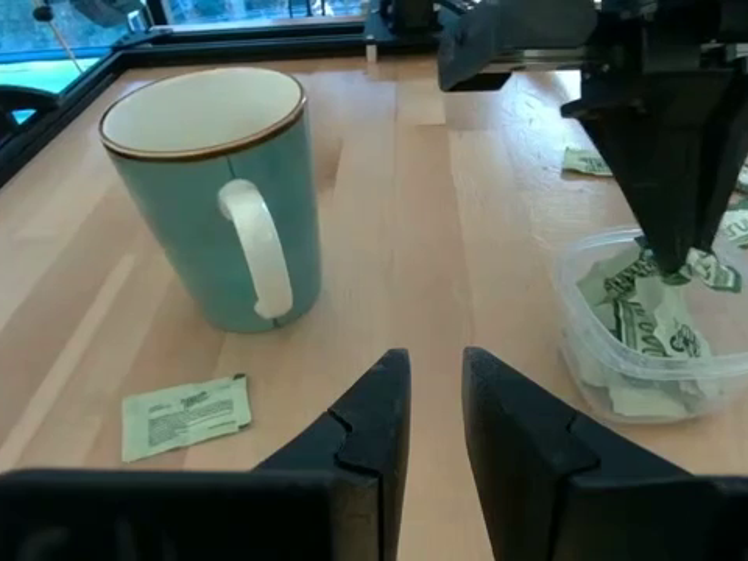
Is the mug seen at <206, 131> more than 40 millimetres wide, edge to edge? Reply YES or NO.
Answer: YES
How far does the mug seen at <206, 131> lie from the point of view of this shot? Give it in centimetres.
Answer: Approximately 23.6 centimetres.
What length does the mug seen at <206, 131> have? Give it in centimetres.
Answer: Probably 13.7 centimetres.
